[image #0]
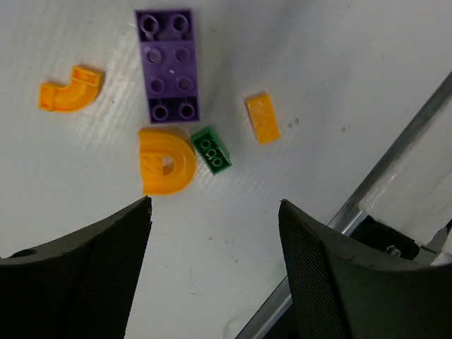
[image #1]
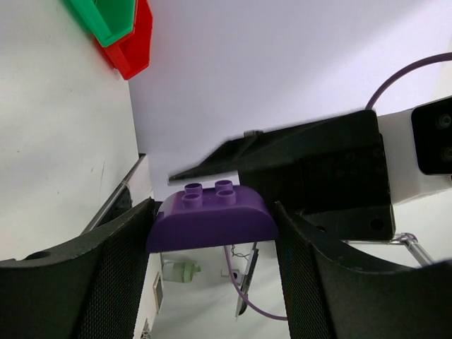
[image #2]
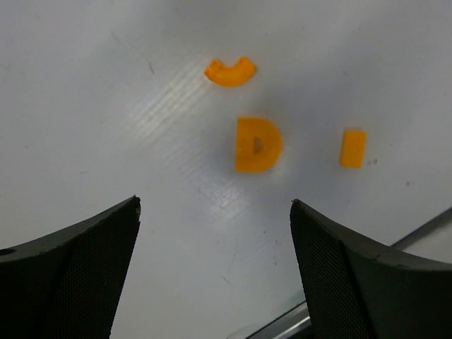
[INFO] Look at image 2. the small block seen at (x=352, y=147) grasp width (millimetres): 19
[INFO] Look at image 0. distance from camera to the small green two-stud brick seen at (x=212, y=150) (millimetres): 198
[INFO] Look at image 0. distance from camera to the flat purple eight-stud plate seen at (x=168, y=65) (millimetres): 160
